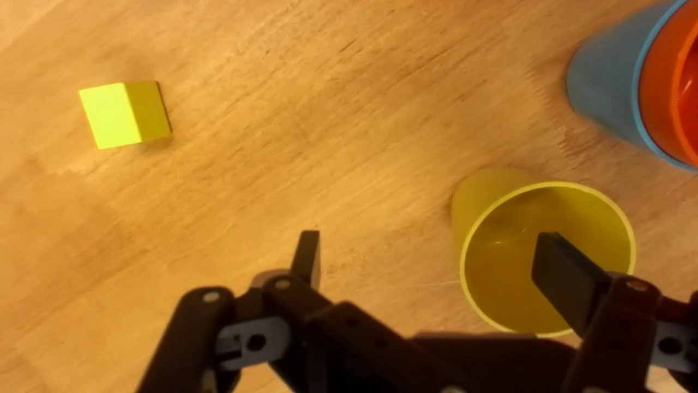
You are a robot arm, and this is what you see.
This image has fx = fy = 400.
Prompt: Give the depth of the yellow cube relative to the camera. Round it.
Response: Its depth is about 9 inches.

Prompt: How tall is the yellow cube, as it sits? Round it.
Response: It's 1 inch tall.

